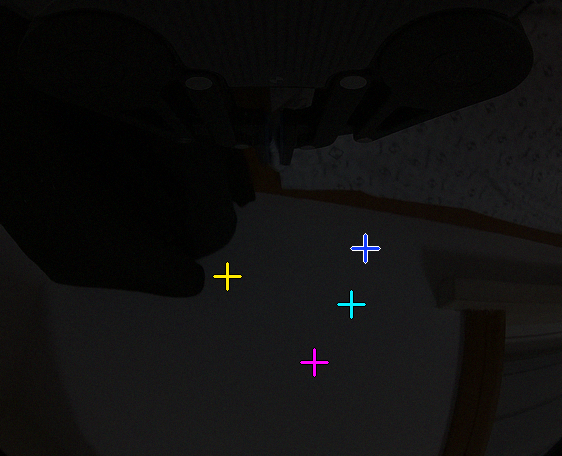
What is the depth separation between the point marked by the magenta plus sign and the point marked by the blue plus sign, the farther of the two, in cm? 5.3 centimetres
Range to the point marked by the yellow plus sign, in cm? 29.8 centimetres
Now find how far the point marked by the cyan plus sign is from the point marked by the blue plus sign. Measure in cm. 7.0 centimetres
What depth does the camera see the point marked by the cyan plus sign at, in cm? 27.1 centimetres
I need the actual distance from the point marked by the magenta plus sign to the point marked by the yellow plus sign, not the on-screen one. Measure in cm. 13.9 centimetres
